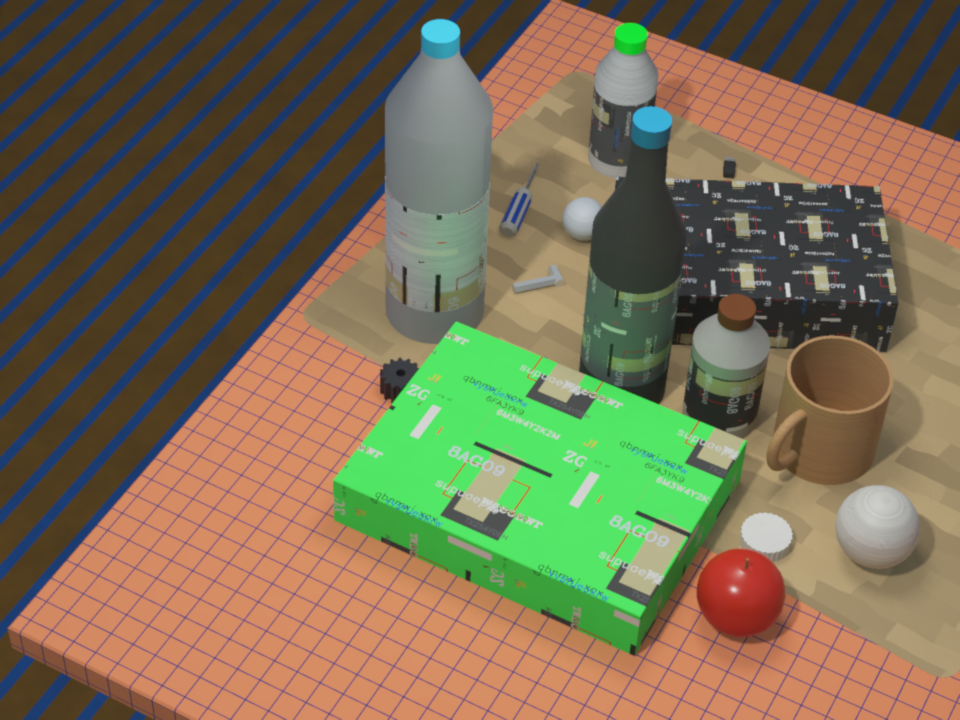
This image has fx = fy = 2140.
Q: which one is more distant the screwdriver seen at (517, 208) or the box seen at (541, 485)
A: screwdriver
Q: From the camera, how far is the plug seen at (729, 168), in feet? Digits only.
A: 6.7
Q: In terms of depth, which comes first from the camera: the bottle seen at (620, 98) or pixel (381, 106)?
A: bottle seen at (620, 98)
Q: How far into the scene is pixel (502, 160), counting from the camera, in feet? Digits only.
A: 6.7
Q: What's the camera's distance to pixel (613, 409), in feet? Digits only.
A: 5.8
